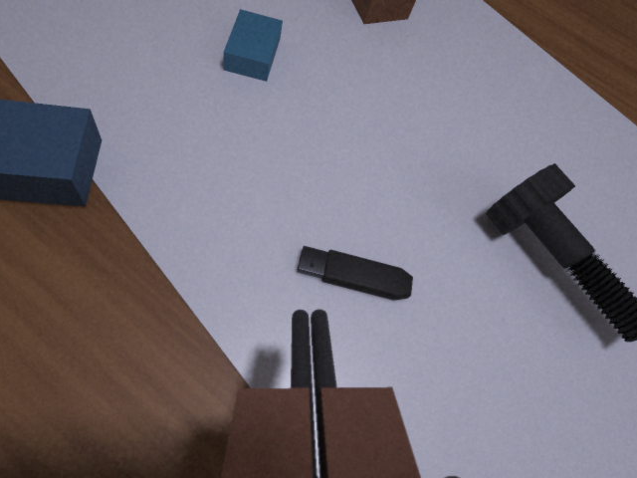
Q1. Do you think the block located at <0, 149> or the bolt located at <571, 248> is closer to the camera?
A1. the block

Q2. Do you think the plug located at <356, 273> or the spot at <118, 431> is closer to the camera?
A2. the spot at <118, 431>

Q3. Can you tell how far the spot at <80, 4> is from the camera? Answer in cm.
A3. 25.2 centimeters

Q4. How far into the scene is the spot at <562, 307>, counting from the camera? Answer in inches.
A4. 9.0 inches

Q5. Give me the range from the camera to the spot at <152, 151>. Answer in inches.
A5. 8.7 inches

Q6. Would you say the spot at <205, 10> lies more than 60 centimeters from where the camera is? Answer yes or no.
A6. no

